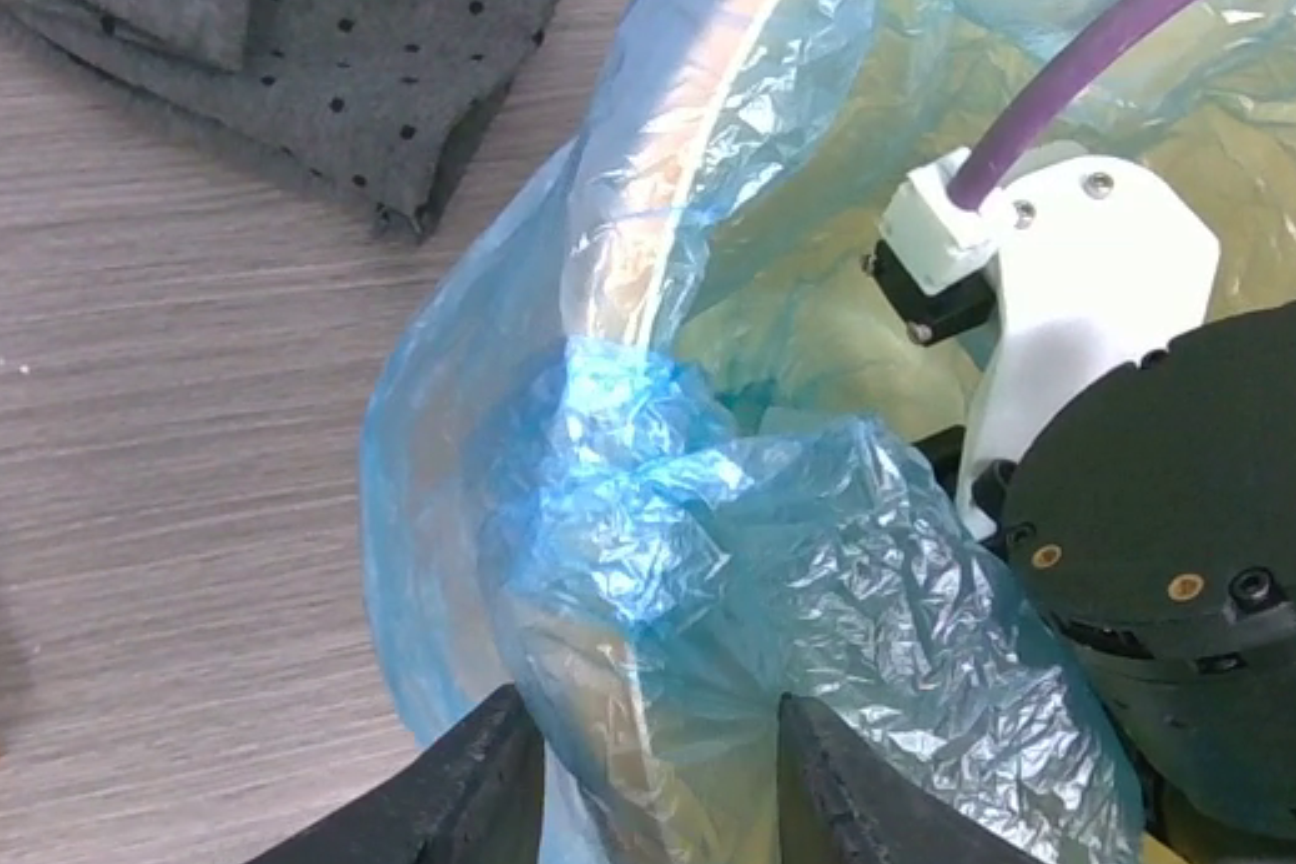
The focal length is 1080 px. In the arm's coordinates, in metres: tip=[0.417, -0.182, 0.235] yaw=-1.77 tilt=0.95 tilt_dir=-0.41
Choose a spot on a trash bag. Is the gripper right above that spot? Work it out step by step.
Trash bag: pixel (670, 545)
Spot straight below the gripper: (656, 708)
Offset right in the picture ≈ -0.006 m
Offset up in the picture ≈ 0.020 m
Picture right, in the arm's axes = (cos(yaw), sin(yaw)) = (cos(-1.77), sin(-1.77)) = (-0.198, -0.980)
Picture up, in the arm's axes = (-sin(yaw), cos(yaw)) = (0.980, -0.198)
Move = offset right × picture right + offset up × picture up = -0.006 × (-0.198, -0.980) + 0.020 × (0.980, -0.198) = (0.021, 0.002) m
New position = tip + move = (0.417, -0.182) + (0.021, 0.002) = (0.438, -0.180) m
Length of the move = √(0.021² + 0.002²) = 0.021 m
Lined up (within 0.02 m)? 0.021 ≥ 0.02, so no
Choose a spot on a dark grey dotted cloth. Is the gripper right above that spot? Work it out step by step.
Dark grey dotted cloth: pixel (333, 73)
Spot straight below the gripper: (656, 708)
Offset right in the picture ≈ -0.049 m
Offset up in the picture ≈ 0.169 m
Picture right, in the arm's axes = (cos(yaw), sin(yaw)) = (cos(-1.77), sin(-1.77)) = (-0.198, -0.980)
Picture up, in the arm's axes = (-sin(yaw), cos(yaw)) = (0.980, -0.198)
Move = offset right × picture right + offset up × picture up = -0.049 × (-0.198, -0.980) + 0.169 × (0.980, -0.198) = (0.175, 0.015) m
New position = tip + move = (0.417, -0.182) + (0.175, 0.015) = (0.592, -0.167) m
Length of the move = √(0.175² + 0.015²) = 0.176 m
Lined up (within 0.02 m)? 0.176 ≥ 0.02, so no
